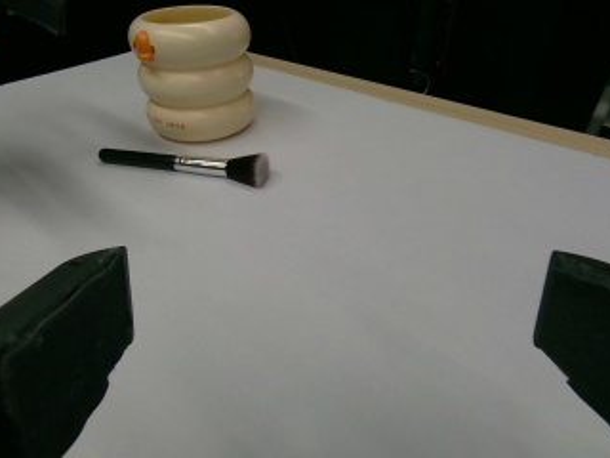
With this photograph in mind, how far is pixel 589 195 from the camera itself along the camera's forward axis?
306 mm

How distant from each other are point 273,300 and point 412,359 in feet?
0.258

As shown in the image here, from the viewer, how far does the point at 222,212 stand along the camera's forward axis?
0.294 metres

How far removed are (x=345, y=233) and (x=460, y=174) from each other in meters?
0.121

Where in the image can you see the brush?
[182,165]

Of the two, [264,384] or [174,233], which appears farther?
[174,233]

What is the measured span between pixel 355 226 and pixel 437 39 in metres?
1.556

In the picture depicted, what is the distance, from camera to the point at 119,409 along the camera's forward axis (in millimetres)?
180

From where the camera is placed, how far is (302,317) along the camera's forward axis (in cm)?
22.0

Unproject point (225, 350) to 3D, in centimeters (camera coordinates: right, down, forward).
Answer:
(-3.9, 6.0, 20.5)

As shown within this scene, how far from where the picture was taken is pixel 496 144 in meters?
0.372

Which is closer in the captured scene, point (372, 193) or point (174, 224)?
point (174, 224)

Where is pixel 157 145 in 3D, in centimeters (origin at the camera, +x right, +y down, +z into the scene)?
(-13.6, -7.6, 37.6)

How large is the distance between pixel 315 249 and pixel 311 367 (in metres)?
0.085

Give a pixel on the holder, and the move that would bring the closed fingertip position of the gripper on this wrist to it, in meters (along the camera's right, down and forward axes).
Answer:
(191,73), offset (-0.099, -0.135, 0.225)

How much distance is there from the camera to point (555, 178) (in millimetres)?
325

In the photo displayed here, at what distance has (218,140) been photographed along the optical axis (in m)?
0.383

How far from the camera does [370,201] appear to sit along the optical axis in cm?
30.3

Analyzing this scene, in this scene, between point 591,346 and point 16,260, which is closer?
point 591,346
